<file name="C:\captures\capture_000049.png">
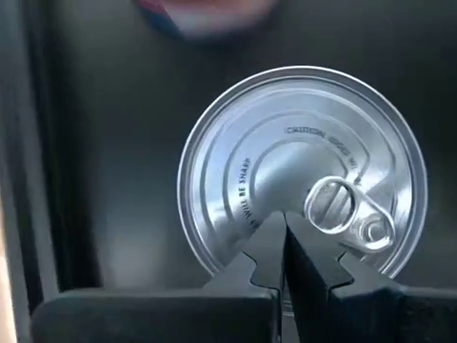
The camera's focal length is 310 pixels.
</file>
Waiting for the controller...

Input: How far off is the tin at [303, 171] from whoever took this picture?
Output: Close to 0.112 m.
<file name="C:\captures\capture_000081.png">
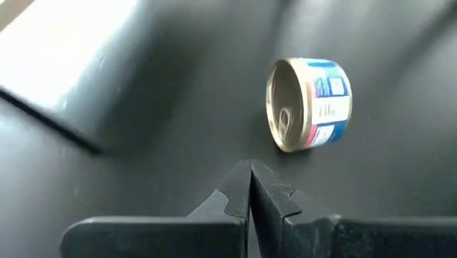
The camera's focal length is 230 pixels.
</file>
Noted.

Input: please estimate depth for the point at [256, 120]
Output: 0.259 m, roughly.
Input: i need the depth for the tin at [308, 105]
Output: It's about 0.179 m away.
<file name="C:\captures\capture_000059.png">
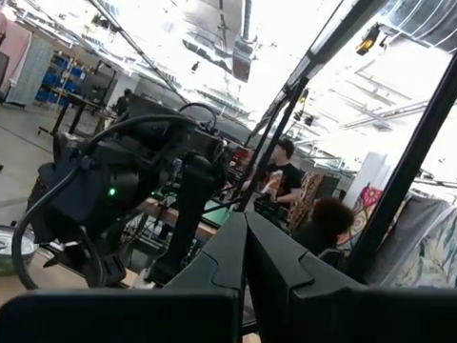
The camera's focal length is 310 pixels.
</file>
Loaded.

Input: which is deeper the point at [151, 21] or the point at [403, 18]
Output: The point at [151, 21] is the more distant one.
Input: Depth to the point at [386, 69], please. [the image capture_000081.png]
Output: Looks like 0.287 m.
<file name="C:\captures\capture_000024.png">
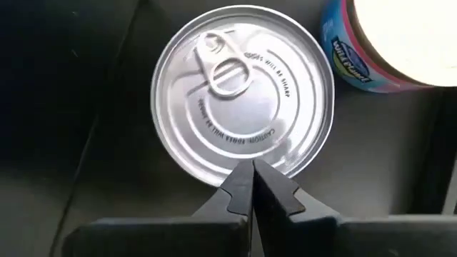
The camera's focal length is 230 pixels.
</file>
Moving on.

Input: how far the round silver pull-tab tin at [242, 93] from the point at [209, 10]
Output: Estimated: 0.059 m.
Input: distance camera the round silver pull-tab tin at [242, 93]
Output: The camera is 0.131 m from the round silver pull-tab tin at [242, 93].
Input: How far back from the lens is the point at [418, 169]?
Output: It's about 0.151 m away.
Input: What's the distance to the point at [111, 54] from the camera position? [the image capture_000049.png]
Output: Close to 0.147 m.
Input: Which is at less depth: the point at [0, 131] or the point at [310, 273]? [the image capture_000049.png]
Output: The point at [310, 273] is closest.
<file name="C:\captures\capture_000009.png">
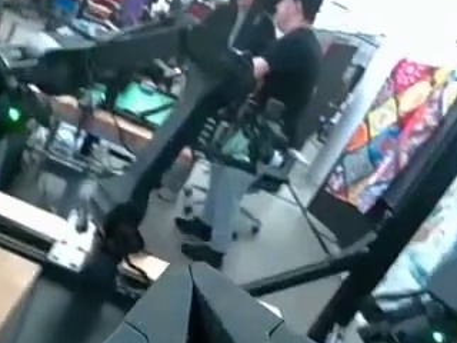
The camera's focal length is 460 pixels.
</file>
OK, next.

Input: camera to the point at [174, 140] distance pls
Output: Depth: 0.657 m.
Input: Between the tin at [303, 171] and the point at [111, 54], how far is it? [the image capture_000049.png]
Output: Just about 0.103 m.
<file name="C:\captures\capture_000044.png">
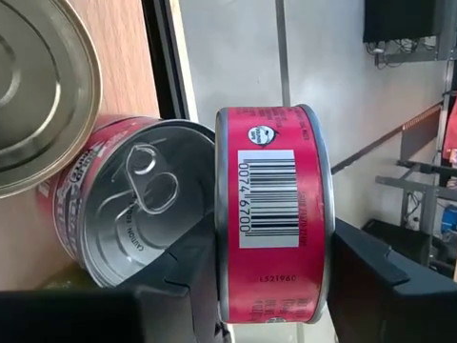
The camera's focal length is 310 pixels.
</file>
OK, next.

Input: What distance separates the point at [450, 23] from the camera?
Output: Its depth is about 2.115 m.
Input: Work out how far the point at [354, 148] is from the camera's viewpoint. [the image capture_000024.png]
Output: The point at [354, 148] sits about 0.148 m away.
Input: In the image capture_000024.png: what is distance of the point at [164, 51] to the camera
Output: Estimated at 0.128 m.
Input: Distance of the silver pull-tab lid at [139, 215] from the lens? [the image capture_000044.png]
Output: 0.138 m or so.
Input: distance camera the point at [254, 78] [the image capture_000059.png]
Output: Estimated at 5.222 m.
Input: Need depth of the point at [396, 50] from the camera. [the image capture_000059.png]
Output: 3.359 m or so.
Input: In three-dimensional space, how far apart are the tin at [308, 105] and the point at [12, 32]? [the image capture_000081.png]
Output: Somewhere around 0.387 m.
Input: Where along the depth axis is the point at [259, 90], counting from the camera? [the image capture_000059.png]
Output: Close to 5.234 m.
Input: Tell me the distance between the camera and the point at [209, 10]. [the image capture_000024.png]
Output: Approximately 0.144 m.
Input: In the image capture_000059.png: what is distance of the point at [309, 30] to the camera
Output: Close to 3.627 m.
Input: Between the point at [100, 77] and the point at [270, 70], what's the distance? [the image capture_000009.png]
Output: roughly 1.580 m
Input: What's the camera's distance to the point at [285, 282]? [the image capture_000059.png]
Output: I'd estimate 0.064 m.
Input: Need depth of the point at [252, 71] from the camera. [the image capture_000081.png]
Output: The depth is 0.283 m.
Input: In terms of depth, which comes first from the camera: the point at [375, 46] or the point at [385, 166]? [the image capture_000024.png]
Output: The point at [375, 46] sits closer.
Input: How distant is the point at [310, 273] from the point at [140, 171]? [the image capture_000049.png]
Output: They're about 0.096 m apart.
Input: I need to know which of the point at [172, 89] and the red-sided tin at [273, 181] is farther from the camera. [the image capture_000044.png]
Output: The point at [172, 89], I'd say.
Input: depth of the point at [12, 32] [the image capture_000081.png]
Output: Approximately 0.304 m.
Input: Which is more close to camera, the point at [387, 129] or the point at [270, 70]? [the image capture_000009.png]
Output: the point at [270, 70]
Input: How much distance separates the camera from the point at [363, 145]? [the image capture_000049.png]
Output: Roughly 0.111 m.
